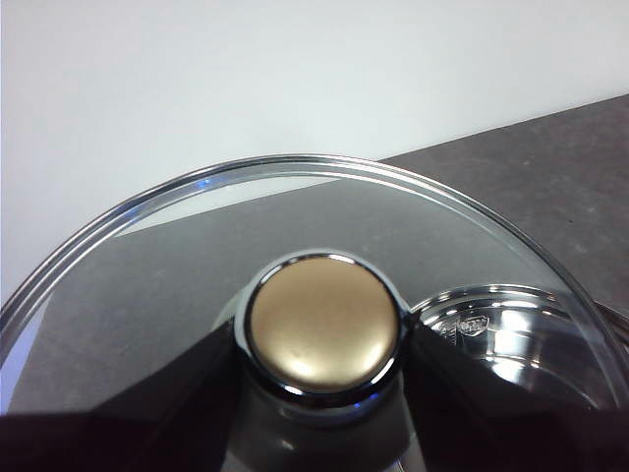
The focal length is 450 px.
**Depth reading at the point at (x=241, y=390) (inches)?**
4.6

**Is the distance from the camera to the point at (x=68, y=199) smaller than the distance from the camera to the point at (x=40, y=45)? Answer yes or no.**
No

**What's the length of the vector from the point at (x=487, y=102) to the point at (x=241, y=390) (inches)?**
33.5

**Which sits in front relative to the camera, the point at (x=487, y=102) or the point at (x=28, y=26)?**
point at (x=28, y=26)

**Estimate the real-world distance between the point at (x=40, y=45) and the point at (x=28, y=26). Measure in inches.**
1.1

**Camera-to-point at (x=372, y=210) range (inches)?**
29.9

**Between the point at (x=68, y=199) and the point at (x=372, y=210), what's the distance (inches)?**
20.3

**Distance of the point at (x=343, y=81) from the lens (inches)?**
29.3

